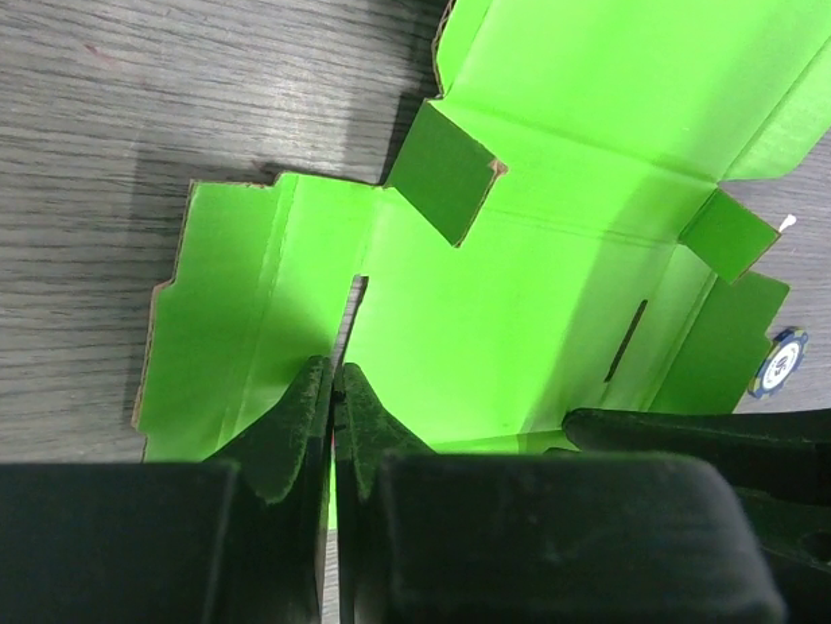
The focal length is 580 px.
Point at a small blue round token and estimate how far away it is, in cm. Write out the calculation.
Pixel: (785, 357)
Opposite edges: (763, 395), (800, 329)
Size in the image = sqrt((800 - 763)^2 + (395 - 329)^2) = 76 px
Physical size ≈ 3.7 cm
Depth = focal length * physical size / size in the image = 580 * 3.7 / 76 = 28.2 cm
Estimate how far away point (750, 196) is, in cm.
21.4
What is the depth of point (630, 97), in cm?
15.2
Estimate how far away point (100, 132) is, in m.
0.106
